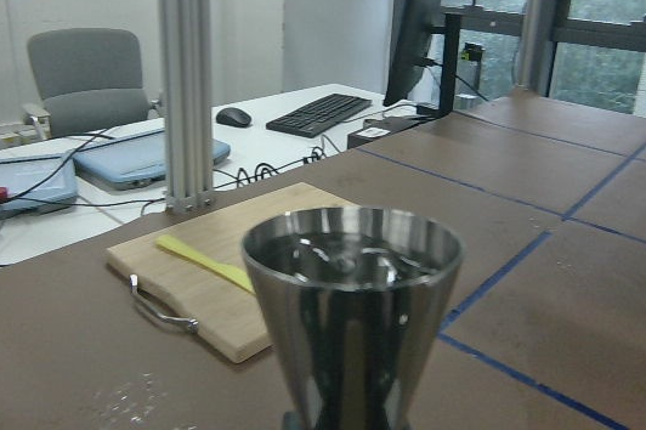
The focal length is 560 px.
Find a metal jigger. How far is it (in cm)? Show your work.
Position in the image: (317, 296)
Endpoints: (264, 318), (441, 318)
Size in the image = 441 - 264 = 177 px
Actual size ~ 7.2 cm
Distance from the camera = focal length * actual size / size in the image = 560 * 7.2 / 177 = 22.8 cm
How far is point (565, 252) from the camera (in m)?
0.737
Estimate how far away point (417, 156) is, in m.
1.071
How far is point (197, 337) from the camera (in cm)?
53.9
